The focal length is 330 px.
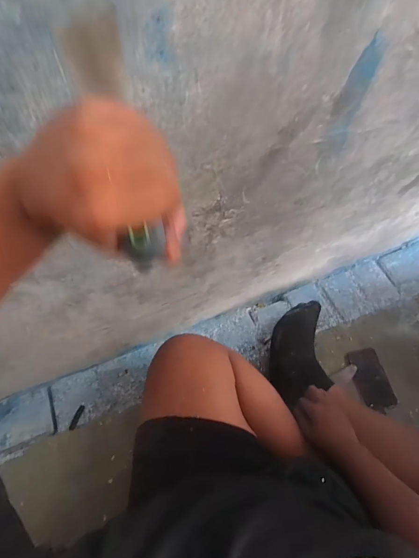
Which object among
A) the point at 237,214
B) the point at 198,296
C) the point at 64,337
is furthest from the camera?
the point at 198,296

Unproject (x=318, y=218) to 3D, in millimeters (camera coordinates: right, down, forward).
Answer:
(226, -125, 676)

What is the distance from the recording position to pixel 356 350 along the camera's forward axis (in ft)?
2.76

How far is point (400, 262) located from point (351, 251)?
208mm

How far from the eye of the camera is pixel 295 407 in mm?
715

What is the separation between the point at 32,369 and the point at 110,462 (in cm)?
26.2

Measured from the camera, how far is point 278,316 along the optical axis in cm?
89.3

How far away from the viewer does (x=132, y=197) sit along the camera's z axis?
187mm

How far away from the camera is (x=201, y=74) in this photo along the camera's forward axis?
1.129 feet

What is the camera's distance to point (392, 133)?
1.786 ft

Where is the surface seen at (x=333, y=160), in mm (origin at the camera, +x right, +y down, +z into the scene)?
(207, -198, 543)

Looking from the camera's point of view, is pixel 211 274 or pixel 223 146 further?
pixel 211 274

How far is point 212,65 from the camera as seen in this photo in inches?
13.40

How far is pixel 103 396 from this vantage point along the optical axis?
0.78 meters

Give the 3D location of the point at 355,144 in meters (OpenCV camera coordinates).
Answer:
(0.238, -0.221, 0.533)

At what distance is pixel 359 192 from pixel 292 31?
0.39 m

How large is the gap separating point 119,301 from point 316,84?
487mm

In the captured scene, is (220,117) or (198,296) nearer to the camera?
(220,117)

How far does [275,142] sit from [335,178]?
18.4 centimetres

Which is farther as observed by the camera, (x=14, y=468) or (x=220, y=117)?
(x=14, y=468)

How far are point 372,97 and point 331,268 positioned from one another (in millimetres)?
543

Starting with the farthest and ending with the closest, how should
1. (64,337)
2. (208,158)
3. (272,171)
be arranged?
(64,337)
(272,171)
(208,158)

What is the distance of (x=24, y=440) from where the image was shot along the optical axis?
0.72 m
